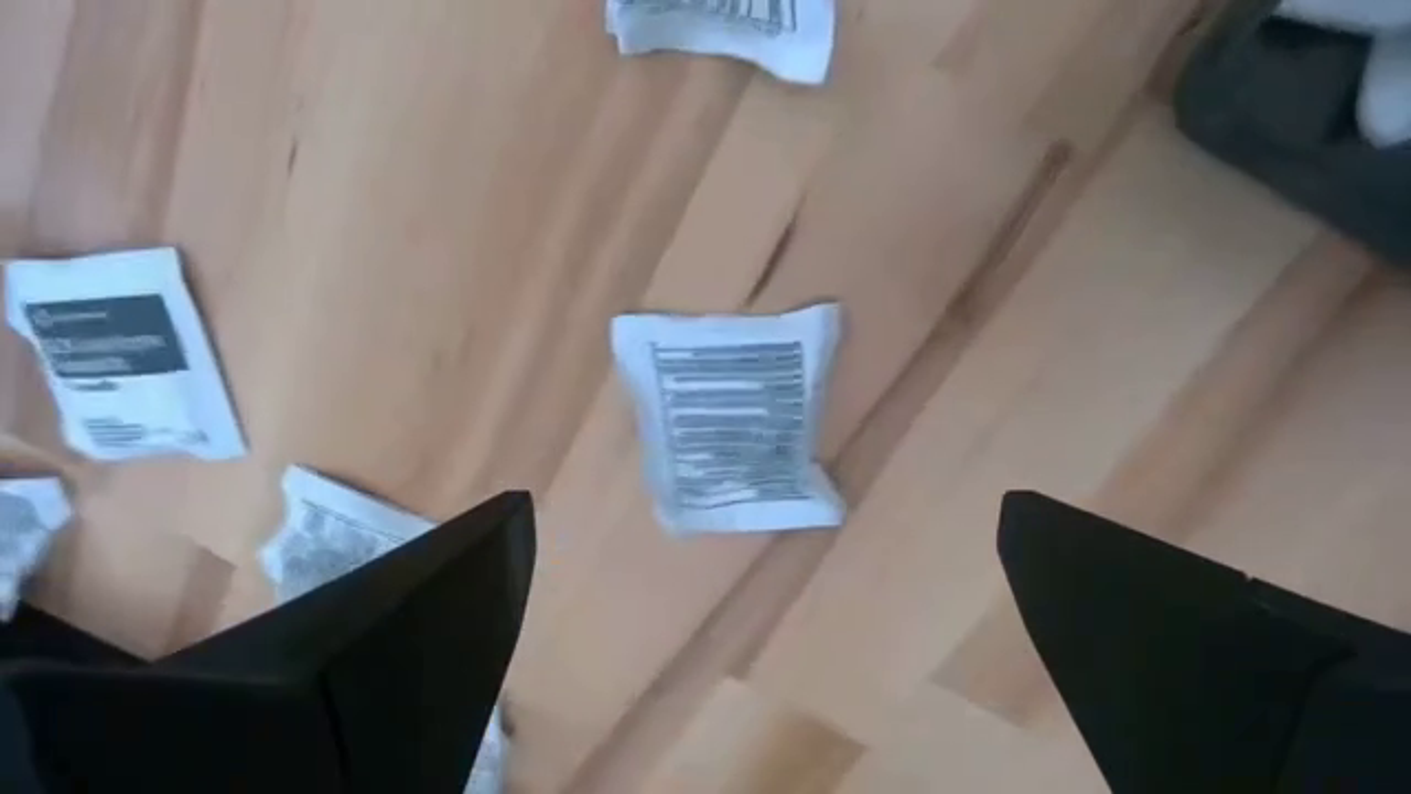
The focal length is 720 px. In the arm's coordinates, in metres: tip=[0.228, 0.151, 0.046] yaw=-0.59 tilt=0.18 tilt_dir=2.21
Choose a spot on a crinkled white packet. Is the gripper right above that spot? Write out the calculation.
Crinkled white packet: pixel (722, 373)
Going straight down, the gripper lands at: (797, 418)
Error right in the image ≈ -0.017 m
Error up in the image ≈ 0.010 m
Image right, in the arm's axes = (cos(yaw), sin(yaw)) = (cos(-0.59), sin(-0.59)) = (0.831, -0.556)
Image up, in the arm's axes = (-sin(yaw), cos(yaw)) = (0.556, 0.831)
Move = error right * image right + error up * image up = -0.017 * (0.831, -0.556) + 0.010 * (0.556, 0.831) = (-0.009, 0.018) m
New position = tip + move = (0.228, 0.151) + (-0.009, 0.018) = (0.219, 0.169) m
Distance to move = sqrt((-0.009)^2 + 0.018^2) = 0.02012 m
Lined up (within 0.02 m)? 0.02012 >= 0.02, so no
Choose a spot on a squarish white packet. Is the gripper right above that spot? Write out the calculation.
Squarish white packet: pixel (772, 34)
Going straight down, the gripper lands at: (797, 418)
Error right in the image ≈ -0.007 m
Error up in the image ≈ 0.079 m
Image right, in the arm's axes = (cos(yaw), sin(yaw)) = (cos(-0.59), sin(-0.59)) = (0.831, -0.556)
Image up, in the arm's axes = (-sin(yaw), cos(yaw)) = (0.556, 0.831)
Move = error right * image right + error up * image up = -0.007 * (0.831, -0.556) + 0.079 * (0.556, 0.831) = (0.038, 0.070) m
New position = tip + move = (0.228, 0.151) + (0.038, 0.070) = (0.266, 0.221) m
Distance to move = sqrt(0.038^2 + 0.070^2) = 0.080 m
Lined up (within 0.02 m)? 0.080 >= 0.02, so no
